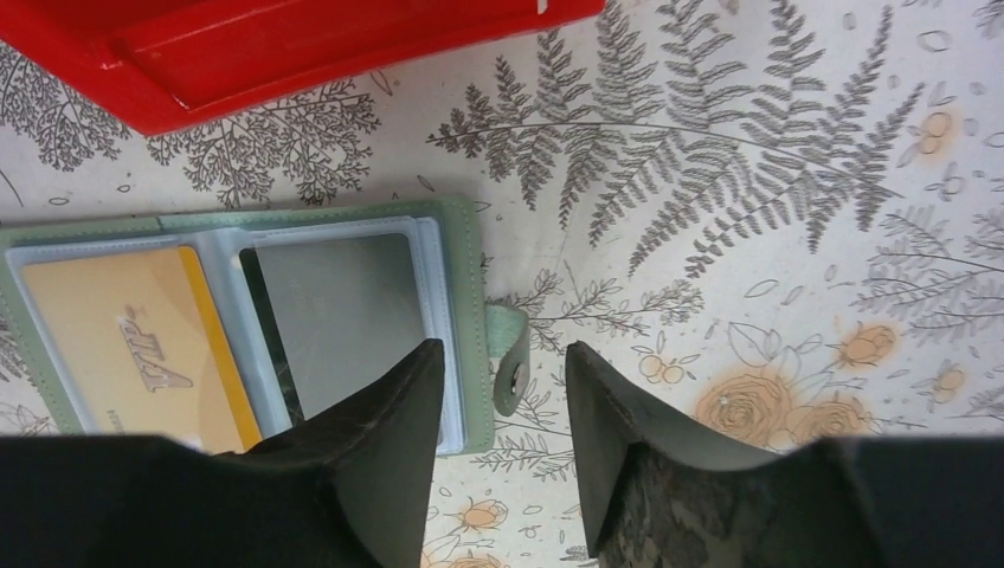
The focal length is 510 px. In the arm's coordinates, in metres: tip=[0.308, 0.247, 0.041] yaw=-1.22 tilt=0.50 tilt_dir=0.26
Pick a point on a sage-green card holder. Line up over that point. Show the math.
Sage-green card holder: pixel (343, 283)
Where the gripper would land: (500, 302)
Error right in the image ≈ -0.051 m
Error up in the image ≈ 0.013 m
Image right, in the arm's axes = (cos(yaw), sin(yaw)) = (cos(-1.22), sin(-1.22)) = (0.344, -0.939)
Image up, in the arm's axes = (-sin(yaw), cos(yaw)) = (0.939, 0.344)
Move = error right × image right + error up × image up = -0.051 × (0.344, -0.939) + 0.013 × (0.939, 0.344) = (-0.005, 0.052) m
New position = tip + move = (0.308, 0.247) + (-0.005, 0.052) = (0.303, 0.299) m
Length of the move = √((-0.005)² + 0.052²) = 0.052 m
Lined up before moving (within 0.02 m)? 0.052 ≥ 0.02, so no
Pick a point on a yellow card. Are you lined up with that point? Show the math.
Yellow card: pixel (127, 308)
Where the gripper would land: (500, 302)
Error right in the image ≈ -0.126 m
Error up in the image ≈ 0.005 m
Image right, in the arm's axes = (cos(yaw), sin(yaw)) = (cos(-1.22), sin(-1.22)) = (0.344, -0.939)
Image up, in the arm's axes = (-sin(yaw), cos(yaw)) = (0.939, 0.344)
Move = error right × image right + error up × image up = -0.126 × (0.344, -0.939) + 0.005 × (0.939, 0.344) = (-0.039, 0.120) m
New position = tip + move = (0.308, 0.247) + (-0.039, 0.120) = (0.269, 0.367) m
Length of the move = √((-0.039)² + 0.120²) = 0.126 m
Lined up (within 0.02 m)? 0.126 ≥ 0.02, so no
